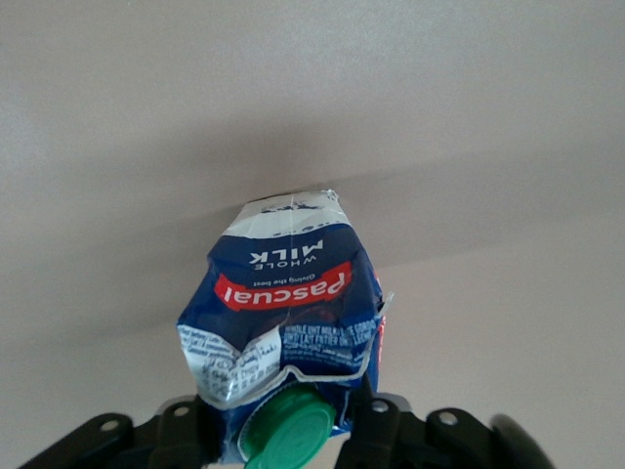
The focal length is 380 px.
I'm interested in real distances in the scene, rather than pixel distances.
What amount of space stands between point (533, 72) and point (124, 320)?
0.379m

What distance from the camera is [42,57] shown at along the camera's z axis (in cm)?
25.3

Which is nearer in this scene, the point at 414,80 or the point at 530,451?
the point at 530,451

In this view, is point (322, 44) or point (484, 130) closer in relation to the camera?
point (322, 44)

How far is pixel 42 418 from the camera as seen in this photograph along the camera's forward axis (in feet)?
1.195

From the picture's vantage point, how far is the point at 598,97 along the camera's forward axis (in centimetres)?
27.4

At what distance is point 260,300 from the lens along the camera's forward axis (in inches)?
5.73

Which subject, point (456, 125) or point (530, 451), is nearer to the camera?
point (530, 451)

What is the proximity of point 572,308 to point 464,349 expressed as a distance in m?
0.103

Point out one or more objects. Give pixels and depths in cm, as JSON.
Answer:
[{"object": "green cap", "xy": [287, 427], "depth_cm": 11.8}]

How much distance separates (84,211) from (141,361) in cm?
14.4

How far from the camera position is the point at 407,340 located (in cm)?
34.5

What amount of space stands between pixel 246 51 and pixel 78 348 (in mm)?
292

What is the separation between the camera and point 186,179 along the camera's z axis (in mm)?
286

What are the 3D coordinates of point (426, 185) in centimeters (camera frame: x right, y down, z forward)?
(8.7, -4.0, 29.4)

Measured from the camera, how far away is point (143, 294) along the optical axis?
1.048 feet

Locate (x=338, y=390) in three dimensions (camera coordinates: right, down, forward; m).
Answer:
(0.008, 0.051, 0.124)

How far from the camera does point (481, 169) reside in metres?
0.291
